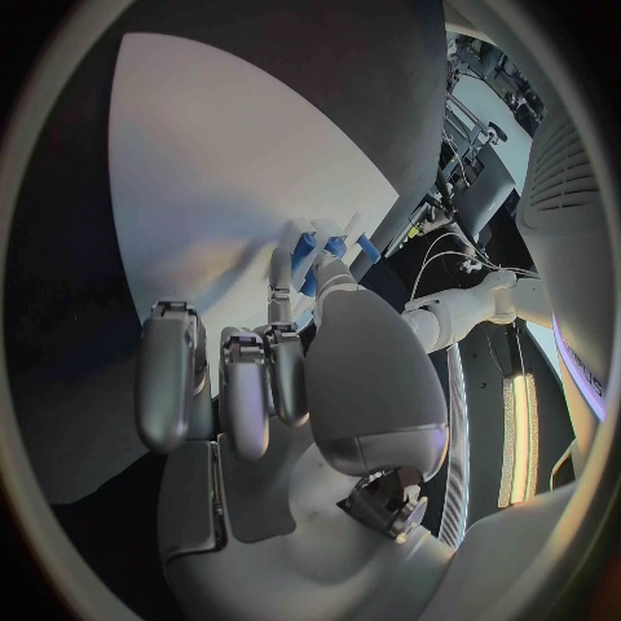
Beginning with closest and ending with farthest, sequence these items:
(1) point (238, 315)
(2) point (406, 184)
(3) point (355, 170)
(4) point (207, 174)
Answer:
(4) point (207, 174) → (3) point (355, 170) → (1) point (238, 315) → (2) point (406, 184)

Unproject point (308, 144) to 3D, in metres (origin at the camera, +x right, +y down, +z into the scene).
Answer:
(0.002, -0.080, 0.087)

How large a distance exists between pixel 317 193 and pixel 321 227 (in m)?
0.027

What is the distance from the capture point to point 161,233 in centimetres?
6.1

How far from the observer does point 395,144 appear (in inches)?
5.96

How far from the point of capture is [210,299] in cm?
12.0

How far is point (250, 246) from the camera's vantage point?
11.7 centimetres

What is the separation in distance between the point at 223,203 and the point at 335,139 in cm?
8.3

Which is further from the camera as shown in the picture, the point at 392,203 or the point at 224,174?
the point at 392,203

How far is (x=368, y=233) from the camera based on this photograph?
0.293m

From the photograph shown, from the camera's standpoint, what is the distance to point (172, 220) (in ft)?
0.203

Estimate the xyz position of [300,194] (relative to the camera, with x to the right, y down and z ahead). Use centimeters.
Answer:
(-0.3, -6.6, 11.5)

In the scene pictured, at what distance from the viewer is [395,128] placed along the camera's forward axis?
0.423 feet

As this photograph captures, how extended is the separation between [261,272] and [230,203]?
0.071 metres

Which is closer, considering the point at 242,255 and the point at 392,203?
the point at 242,255

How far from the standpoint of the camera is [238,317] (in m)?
0.174

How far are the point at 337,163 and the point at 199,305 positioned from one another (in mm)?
136

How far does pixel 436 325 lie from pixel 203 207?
0.444 m

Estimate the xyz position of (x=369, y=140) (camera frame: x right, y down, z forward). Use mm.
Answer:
(56, -120, 120)

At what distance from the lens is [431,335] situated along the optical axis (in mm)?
328

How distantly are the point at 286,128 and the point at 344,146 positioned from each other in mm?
59

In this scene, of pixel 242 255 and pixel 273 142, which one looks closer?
pixel 273 142

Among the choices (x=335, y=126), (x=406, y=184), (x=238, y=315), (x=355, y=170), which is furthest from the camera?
(x=406, y=184)
